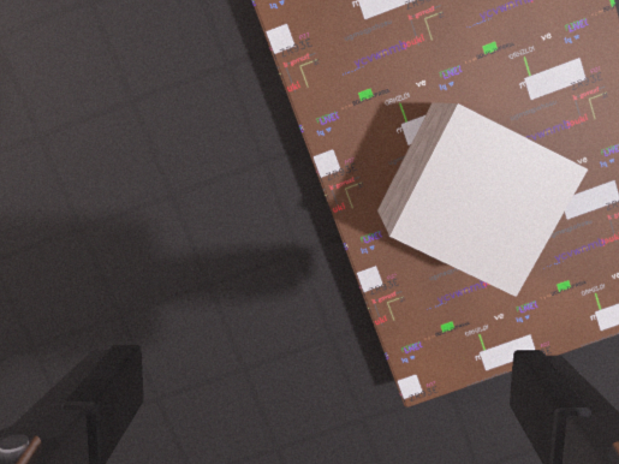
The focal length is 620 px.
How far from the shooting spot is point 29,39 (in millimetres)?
269

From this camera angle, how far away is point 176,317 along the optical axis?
11.57 inches

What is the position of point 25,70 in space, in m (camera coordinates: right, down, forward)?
(-0.122, -0.070, 0.271)

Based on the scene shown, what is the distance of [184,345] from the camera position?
0.297m

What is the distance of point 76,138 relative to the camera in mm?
277

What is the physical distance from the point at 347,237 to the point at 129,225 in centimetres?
10.1

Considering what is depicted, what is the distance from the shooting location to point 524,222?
8.05 inches

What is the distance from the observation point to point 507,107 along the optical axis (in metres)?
0.243

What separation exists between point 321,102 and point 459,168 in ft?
0.227

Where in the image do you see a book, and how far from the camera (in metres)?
(507, 63), 0.240 metres

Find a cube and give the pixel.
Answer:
(478, 196)

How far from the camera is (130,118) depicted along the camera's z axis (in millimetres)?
275

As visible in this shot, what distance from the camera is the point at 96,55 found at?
26.9 cm

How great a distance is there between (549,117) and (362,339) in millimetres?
130

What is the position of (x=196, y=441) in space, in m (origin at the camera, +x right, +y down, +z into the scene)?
(-0.055, 0.101, 0.307)

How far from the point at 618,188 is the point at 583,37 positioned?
0.062 m
